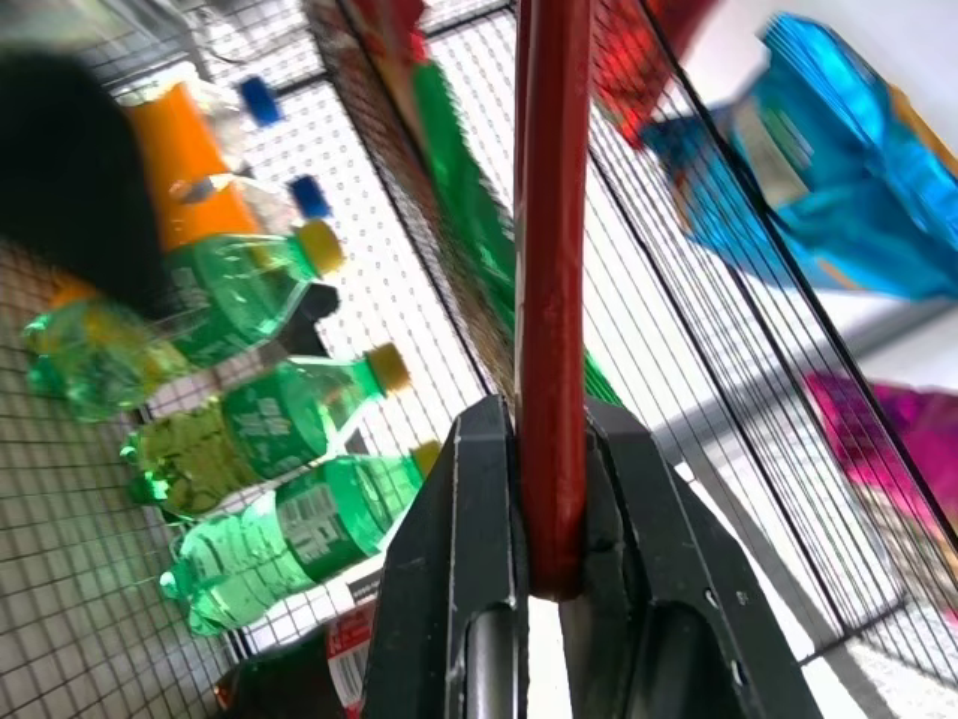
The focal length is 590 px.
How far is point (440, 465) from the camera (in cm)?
7.6
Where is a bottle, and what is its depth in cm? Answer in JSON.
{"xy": [244, 560], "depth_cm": 29.9}
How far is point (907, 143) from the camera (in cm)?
22.6
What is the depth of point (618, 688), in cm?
6.2
